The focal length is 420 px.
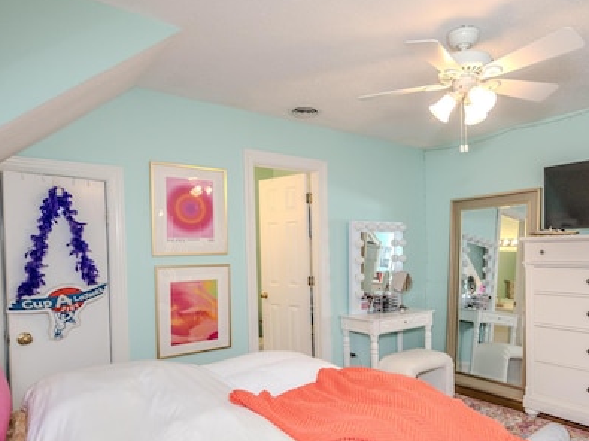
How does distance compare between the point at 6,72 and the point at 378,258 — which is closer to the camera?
the point at 6,72

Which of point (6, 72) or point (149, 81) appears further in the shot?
point (149, 81)

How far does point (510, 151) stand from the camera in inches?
143

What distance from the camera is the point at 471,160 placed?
156 inches

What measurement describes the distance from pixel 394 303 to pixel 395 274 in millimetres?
273

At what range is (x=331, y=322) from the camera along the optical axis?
3.66 m

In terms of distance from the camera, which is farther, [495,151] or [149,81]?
[495,151]

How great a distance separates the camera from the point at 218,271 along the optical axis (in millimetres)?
3164

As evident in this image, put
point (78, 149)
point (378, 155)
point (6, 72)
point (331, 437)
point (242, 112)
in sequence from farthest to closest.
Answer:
point (378, 155) → point (242, 112) → point (78, 149) → point (6, 72) → point (331, 437)

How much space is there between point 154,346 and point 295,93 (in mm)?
1956

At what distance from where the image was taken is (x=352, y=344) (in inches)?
151

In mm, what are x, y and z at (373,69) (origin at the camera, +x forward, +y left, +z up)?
(2521, -486, 890)

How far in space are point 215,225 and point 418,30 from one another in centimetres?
190

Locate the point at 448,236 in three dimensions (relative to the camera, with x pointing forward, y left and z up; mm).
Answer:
(4163, -1605, -165)

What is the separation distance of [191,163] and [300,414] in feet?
7.12

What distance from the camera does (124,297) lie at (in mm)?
2849

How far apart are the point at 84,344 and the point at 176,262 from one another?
0.73m

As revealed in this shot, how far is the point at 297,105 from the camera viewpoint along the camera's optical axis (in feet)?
10.5

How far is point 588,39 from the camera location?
2053 mm

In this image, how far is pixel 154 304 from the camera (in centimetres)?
295

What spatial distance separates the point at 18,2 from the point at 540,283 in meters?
3.40

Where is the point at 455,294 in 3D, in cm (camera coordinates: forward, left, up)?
(403, -165, -75)

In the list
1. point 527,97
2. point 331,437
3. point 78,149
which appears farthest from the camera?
point 78,149
